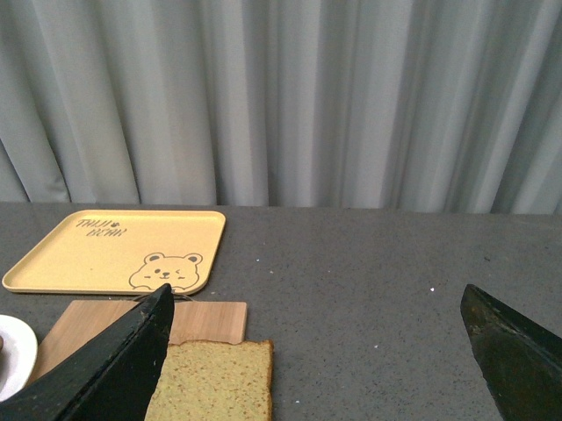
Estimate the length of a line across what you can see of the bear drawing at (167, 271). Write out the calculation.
Physical size ≈ 9.4 cm
Endpoints: (137, 271), (197, 271)
Apparent size = 197 - 137 = 60 px
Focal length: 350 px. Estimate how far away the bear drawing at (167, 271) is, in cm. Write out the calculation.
Distance from the camera = focal length × physical size / apparent size = 350 × 9.4 / 60 = 54.8 cm
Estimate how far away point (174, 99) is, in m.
0.617
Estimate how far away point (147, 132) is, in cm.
66.6
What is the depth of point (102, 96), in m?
0.622
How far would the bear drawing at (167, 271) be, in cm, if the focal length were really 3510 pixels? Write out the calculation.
Distance from the camera = focal length × physical size / apparent size = 3510 × 9.4 / 60 = 549.9 cm
